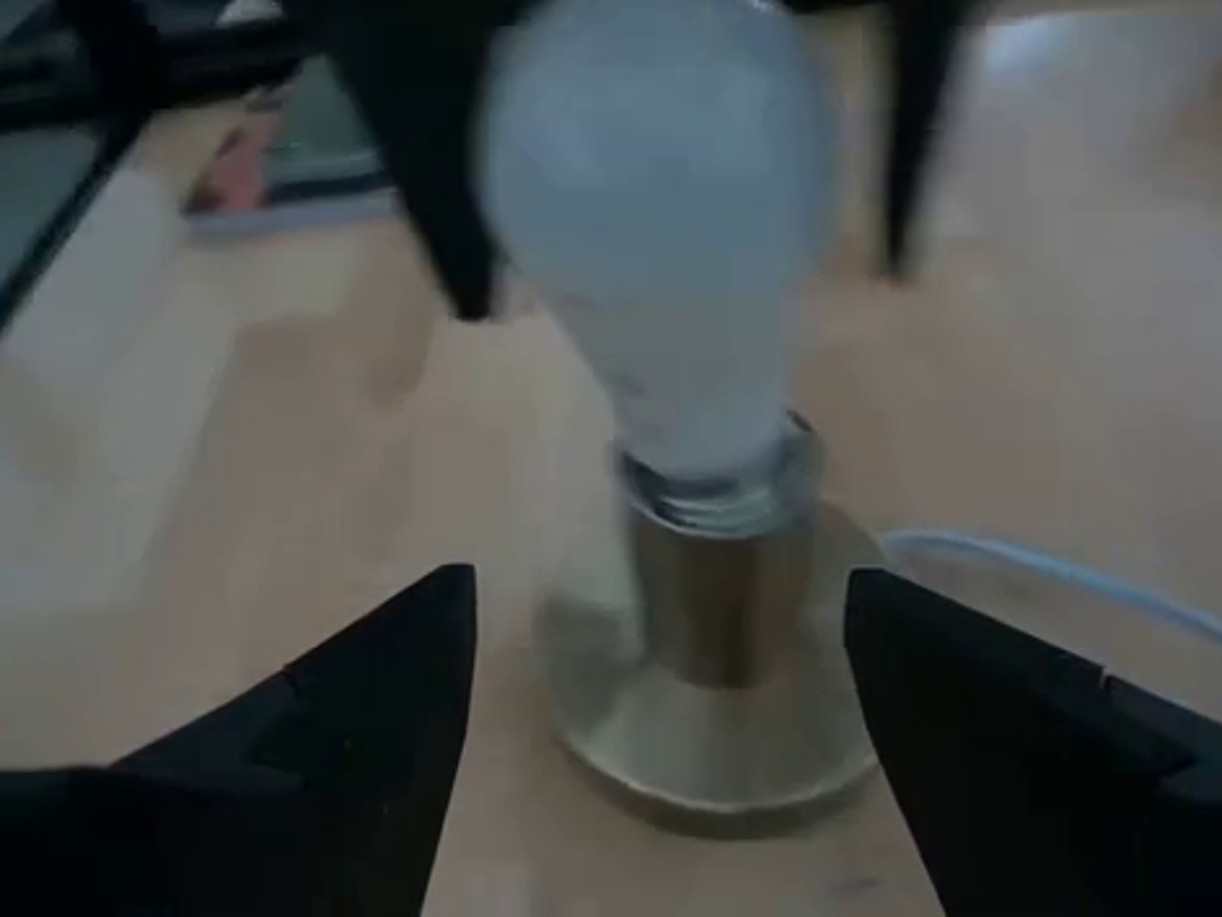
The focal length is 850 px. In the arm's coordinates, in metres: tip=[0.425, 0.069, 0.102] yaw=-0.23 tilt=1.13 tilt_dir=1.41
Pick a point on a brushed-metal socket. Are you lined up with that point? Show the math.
Brushed-metal socket: at (723, 602)
Spot straight below the gripper: (702, 881)
Gap right in the image ≈ 0.012 m
Gap up in the image ≈ 0.042 m
Image right, in the arm's axes = (cos(yaw), sin(yaw)) = (cos(-0.23), sin(-0.23)) = (0.974, -0.228)
Image up, in the arm's axes = (-sin(yaw), cos(yaw)) = (0.228, 0.974)
Move = gap right × image right + gap up × image up = 0.012 × (0.974, -0.228) + 0.042 × (0.228, 0.974) = (0.021, 0.038) m
New position = tip + move = (0.425, 0.069) + (0.021, 0.038) = (0.446, 0.107) m
Length of the move = √(0.021² + 0.038²) = 0.043 m
Lined up (within 0.02 m)? 0.043 ≥ 0.02, so no
